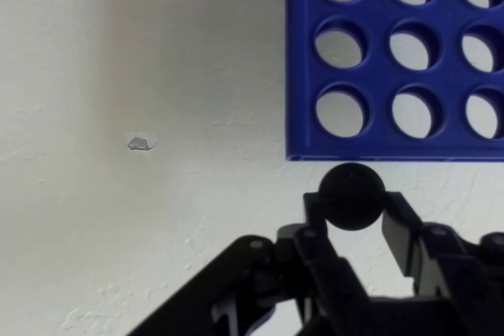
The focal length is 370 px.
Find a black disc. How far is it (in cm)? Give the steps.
Pixel: (351, 194)
Opposite edges: (346, 163), (358, 229)
Span in pixels = sqrt((358 - 346)**2 + (229 - 163)**2) = 67 px
Actual span ~ 3.1 cm
Depth = focal length * actual span / span in pixels = 370 * 3.1 / 67 = 17.1 cm
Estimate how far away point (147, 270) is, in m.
0.228
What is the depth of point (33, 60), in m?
0.219
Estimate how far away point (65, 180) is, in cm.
21.9
